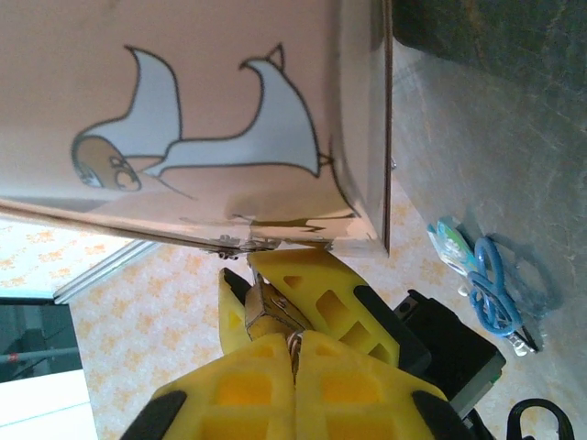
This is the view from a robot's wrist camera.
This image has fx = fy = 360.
Let me know the depth of the surface at (551, 49). Roughly is fine.
13 cm
Depth estimate for the surface at (508, 167), please. Roughly is fine.
22 cm
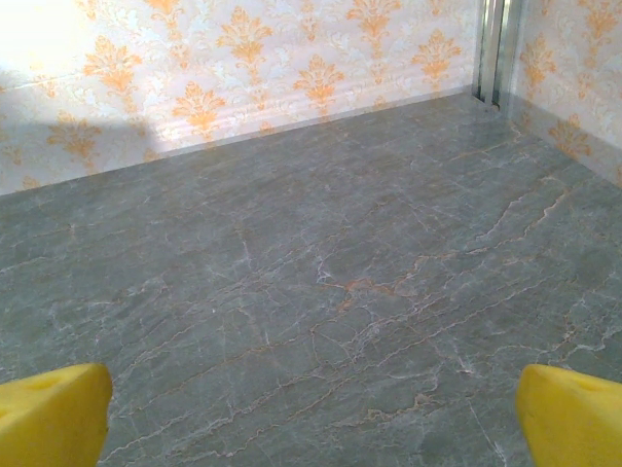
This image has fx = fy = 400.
Let me know the depth of the surface at (23, 199). Roughly is fine.
42 cm
Depth estimate for the surface at (71, 20), please. Roughly is fine.
39 cm
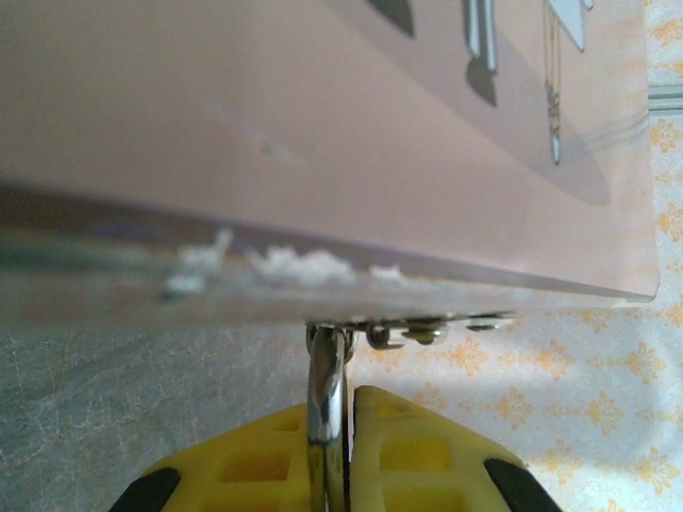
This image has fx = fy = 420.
Let me know the depth of the surface at (542, 389). Roughly is fine.
61 cm
Depth estimate for the surface at (562, 463), please. Roughly is fine.
59 cm
